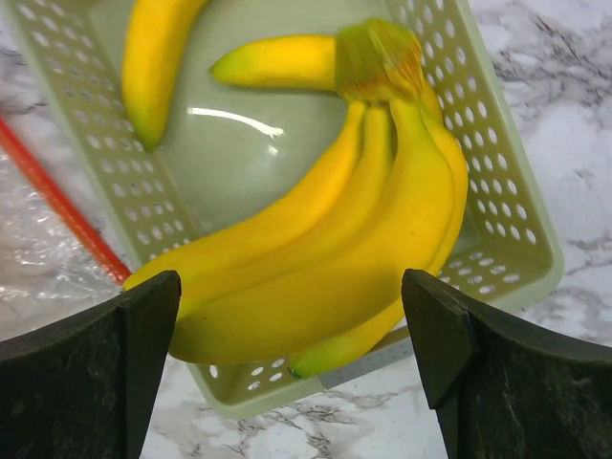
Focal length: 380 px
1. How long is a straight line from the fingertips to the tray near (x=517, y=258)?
About 0.156 metres from the tray.
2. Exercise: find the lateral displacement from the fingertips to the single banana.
0.086 metres to the left, approximately.
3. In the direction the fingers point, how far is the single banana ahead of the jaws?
0.150 metres more.
